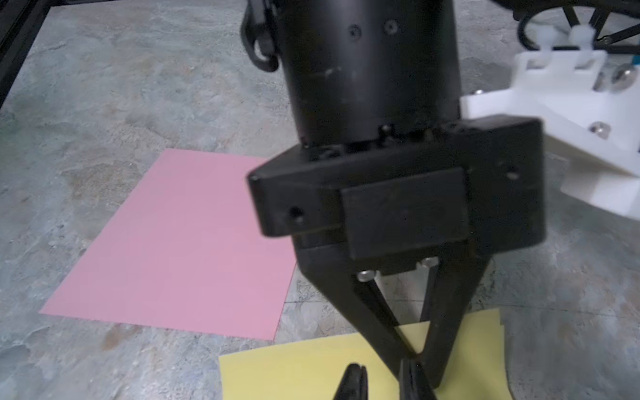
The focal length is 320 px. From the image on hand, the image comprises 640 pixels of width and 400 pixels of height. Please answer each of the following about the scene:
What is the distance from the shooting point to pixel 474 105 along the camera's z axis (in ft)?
0.295

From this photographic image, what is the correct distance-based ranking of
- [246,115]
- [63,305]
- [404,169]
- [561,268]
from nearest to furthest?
[404,169] → [561,268] → [63,305] → [246,115]

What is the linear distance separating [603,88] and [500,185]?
0.065m

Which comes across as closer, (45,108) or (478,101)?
(478,101)

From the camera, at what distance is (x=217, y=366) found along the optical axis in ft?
0.520

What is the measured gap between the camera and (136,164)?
10.31 inches

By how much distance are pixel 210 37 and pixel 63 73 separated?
0.139m

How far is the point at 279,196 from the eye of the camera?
0.262ft

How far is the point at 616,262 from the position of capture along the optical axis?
157mm

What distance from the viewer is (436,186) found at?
0.071 meters

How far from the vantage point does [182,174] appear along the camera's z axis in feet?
0.818

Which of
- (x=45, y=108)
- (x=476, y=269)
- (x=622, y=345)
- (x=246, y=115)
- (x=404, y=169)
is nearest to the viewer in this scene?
(x=404, y=169)

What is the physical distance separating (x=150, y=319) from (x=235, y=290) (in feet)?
0.137

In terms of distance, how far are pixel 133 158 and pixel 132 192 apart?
1.46 inches

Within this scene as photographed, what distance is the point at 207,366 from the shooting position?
0.523 feet

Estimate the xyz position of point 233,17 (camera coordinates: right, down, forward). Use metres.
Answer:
(-0.101, -0.208, 0.421)

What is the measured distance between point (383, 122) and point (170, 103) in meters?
0.277

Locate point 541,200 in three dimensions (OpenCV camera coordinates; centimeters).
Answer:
(5.3, 0.0, 6.8)

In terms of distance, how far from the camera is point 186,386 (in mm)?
155

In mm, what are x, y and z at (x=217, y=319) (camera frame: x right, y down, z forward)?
(-50, 56, 173)

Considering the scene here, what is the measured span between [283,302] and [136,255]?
0.309 feet

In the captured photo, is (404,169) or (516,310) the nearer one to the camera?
(404,169)

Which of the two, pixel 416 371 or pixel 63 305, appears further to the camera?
pixel 63 305
